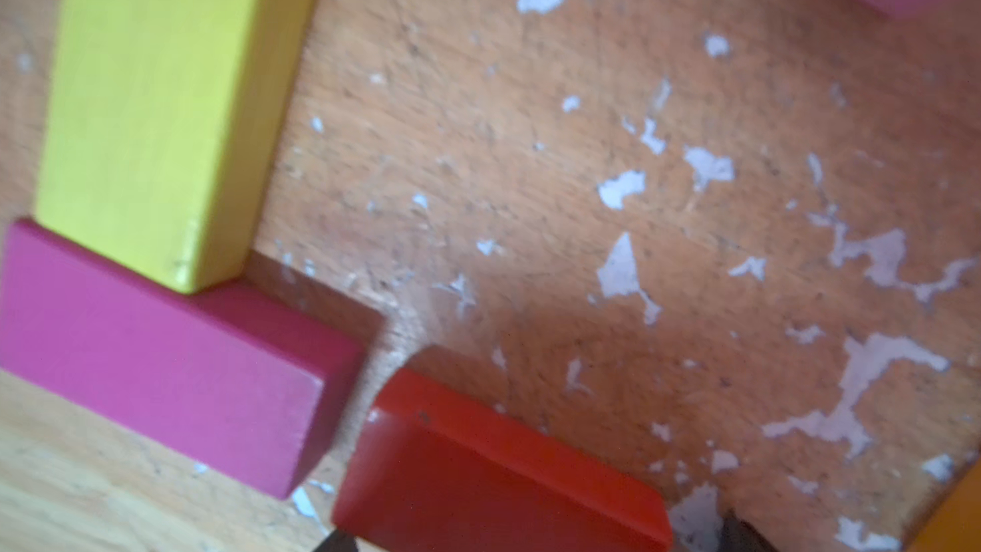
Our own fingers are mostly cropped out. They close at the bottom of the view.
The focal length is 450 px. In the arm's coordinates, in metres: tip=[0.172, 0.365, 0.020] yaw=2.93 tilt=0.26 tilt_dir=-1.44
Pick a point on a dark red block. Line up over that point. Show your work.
Dark red block: pixel (505, 506)
Spot straight below the gripper: (544, 549)
Offset right in the picture ≈ -0.006 m
Offset up in the picture ≈ 0.017 m
Picture right, in the arm's axes = (cos(yaw), sin(yaw)) = (cos(2.93), sin(2.93)) = (-0.978, 0.210)
Picture up, in the arm's axes = (-sin(yaw), cos(yaw)) = (-0.210, -0.978)
Move = offset right × picture right + offset up × picture up = -0.006 × (-0.978, 0.210) + 0.017 × (-0.210, -0.978) = (0.002, -0.018) m
New position = tip + move = (0.172, 0.365) + (0.002, -0.018) = (0.174, 0.347) m
Distance to move = √(0.002² + (-0.018)²) = 0.018 m
Lined up to begin with (within 0.02 m)? 0.018 < 0.02, so yes
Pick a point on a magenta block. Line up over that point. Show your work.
Magenta block: pixel (173, 353)
Spot straight below the gripper: (544, 549)
Offset right in the picture ≈ -0.066 m
Offset up in the picture ≈ 0.043 m
Picture right, in the arm's axes = (cos(yaw), sin(yaw)) = (cos(2.93), sin(2.93)) = (-0.978, 0.210)
Picture up, in the arm's axes = (-sin(yaw), cos(yaw)) = (-0.210, -0.978)
Move = offset right × picture right + offset up × picture up = -0.066 × (-0.978, 0.210) + 0.043 × (-0.210, -0.978) = (0.056, -0.056) m
New position = tip + move = (0.172, 0.365) + (0.056, -0.056) = (0.228, 0.309) m
Distance to move = √(0.056² + (-0.056)²) = 0.079 m
Lined up to begin with (within 0.02 m)? 0.079 ≥ 0.02, so no
